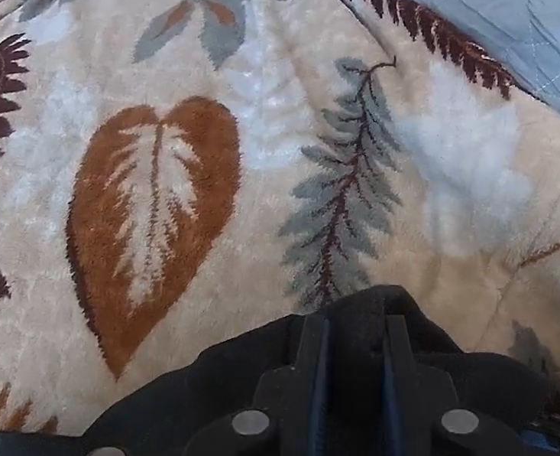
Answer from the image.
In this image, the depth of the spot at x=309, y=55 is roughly 30.7 cm.
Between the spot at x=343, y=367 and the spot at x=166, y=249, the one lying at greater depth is the spot at x=166, y=249.
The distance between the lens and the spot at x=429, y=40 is 28.4 cm.
